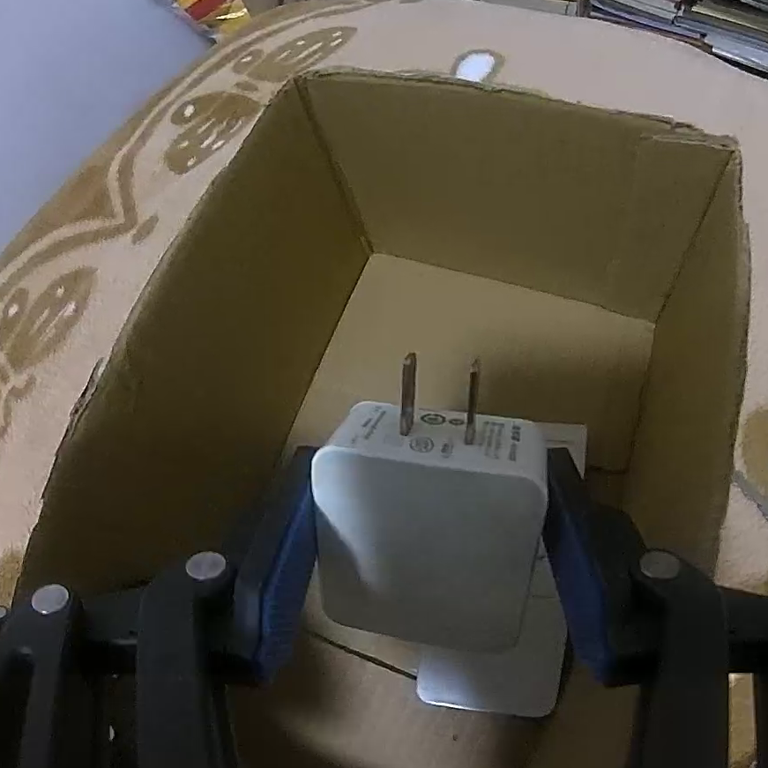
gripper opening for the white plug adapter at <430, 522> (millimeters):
43
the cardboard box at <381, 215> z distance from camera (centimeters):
22.1
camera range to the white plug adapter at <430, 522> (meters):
0.094
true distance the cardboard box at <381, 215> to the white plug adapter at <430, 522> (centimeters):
15.2
